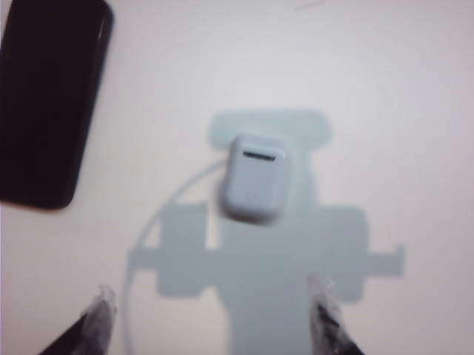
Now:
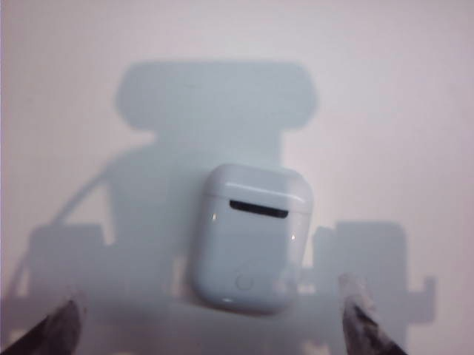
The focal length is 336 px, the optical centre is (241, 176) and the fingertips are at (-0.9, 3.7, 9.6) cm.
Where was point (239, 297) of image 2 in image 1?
[248, 206]
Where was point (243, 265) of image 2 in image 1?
[249, 187]
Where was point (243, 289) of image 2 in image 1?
[250, 200]
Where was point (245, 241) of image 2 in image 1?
[251, 174]
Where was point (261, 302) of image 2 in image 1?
[260, 210]
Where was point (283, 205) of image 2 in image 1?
[272, 154]
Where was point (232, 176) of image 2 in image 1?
[245, 139]
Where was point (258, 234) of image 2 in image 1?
[258, 170]
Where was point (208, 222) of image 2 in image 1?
[232, 164]
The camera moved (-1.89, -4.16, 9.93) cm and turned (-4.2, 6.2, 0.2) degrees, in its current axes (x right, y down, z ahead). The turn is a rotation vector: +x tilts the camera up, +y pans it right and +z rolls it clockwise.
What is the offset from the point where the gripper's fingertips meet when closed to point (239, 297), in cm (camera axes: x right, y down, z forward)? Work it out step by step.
Same point in image 1: (248, 206)
Lens distortion: small
Corrected for the turn = (248, 206) rotated by (4.2, -6.2, -0.2) degrees = (212, 181)
Shift in y = 181 - 297 = -116 px
Pixels from centre = 181 - 176 = 5 px
Depth = (focal length * move down - pixels from centre * move ahead) / shift = (336 * (-4.16) - 5 * 9.93) / (-116) = (-1397.76 - 49.65) / (-116) = -1447.41 / (-116) = 12.5 cm
Right of the camera = (x - centre x) * depth / focal length = (239 - 241) * 12.5 / 336 = -0.1 cm
Down from the camera = (y - centre y) * depth / focal length = (297 - 176) * 12.5 / 336 = 4.5 cm
From the fingertips = (right, down, depth) - fingertips = (-0.1, 4.5, 12.5) - (-0.9, 3.7, 9.6) = (0.8, 0.8, 2.9) cm
Would the fingertips close on that exact spot? no
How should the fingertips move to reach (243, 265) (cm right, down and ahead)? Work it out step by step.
Same point in image 1: (249, 187)
Lens distortion: small
Corrected for the turn = (249, 187) rotated by (4.2, -6.2, -0.2) degrees = (213, 162)
Shift in y = 162 - 265 = -103 px
Pixels from centre = 162 - 176 = -14 px
Depth = (focal length * move down - pixels from centre * move ahead) / shift = (336 * (-4.16) - (-14) * 9.93) / (-103) = (-1397.76 - (-139.02)) / (-103) = -1258.74 / (-103) = 12.2 cm
Right of the camera = (x - centre x) * depth / focal length = (243 - 241) * 12.2 / 336 = 0.1 cm
Down from the camera = (y - centre y) * depth / focal length = (265 - 176) * 12.2 / 336 = 3.2 cm
From the fingertips = (right, down, depth) - fingertips = (0.1, 3.2, 12.2) - (-0.9, 3.7, 9.6) = (1.0, -0.5, 2.6) cm
Would the fingertips close on that exact spot? no
